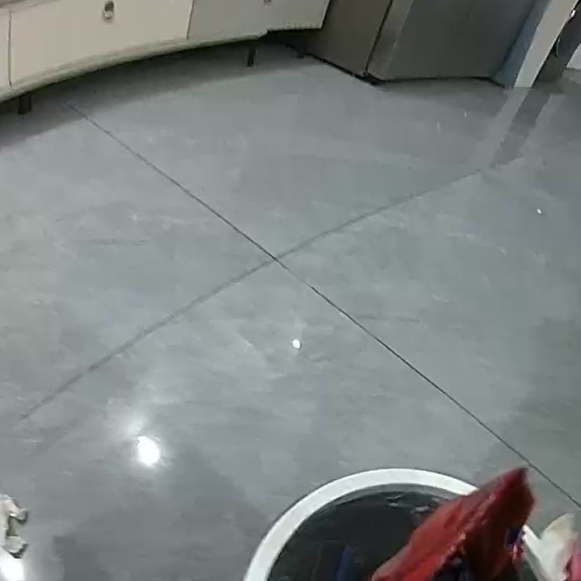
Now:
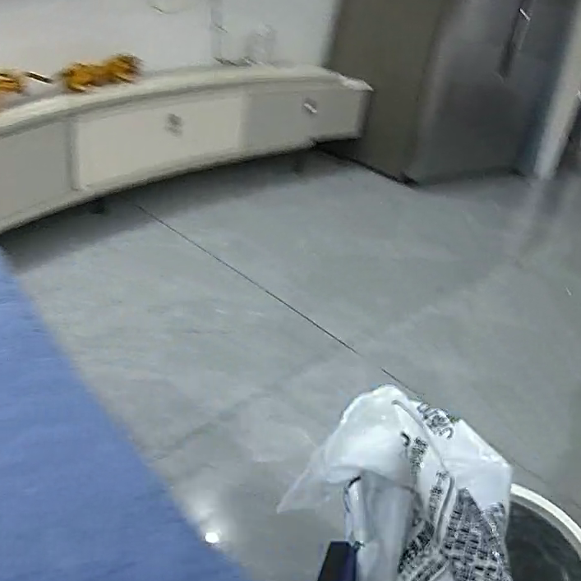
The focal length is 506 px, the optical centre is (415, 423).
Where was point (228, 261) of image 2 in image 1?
[153, 161]
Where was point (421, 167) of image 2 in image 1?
[388, 67]
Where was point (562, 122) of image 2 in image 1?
[548, 37]
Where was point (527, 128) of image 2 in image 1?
[510, 37]
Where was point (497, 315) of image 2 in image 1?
[457, 231]
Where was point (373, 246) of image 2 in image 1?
[322, 147]
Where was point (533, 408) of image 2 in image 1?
[490, 344]
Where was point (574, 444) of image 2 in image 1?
[535, 391]
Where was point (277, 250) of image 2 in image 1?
[211, 147]
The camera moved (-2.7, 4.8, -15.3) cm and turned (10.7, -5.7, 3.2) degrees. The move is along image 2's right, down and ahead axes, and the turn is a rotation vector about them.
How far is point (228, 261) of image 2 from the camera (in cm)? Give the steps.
In image 1: (153, 161)
Lens distortion: too large to triangulate
Depth ~ 121.2 cm
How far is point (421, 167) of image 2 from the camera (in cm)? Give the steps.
In image 1: (388, 67)
Lens distortion: too large to triangulate
Depth ~ 184.1 cm
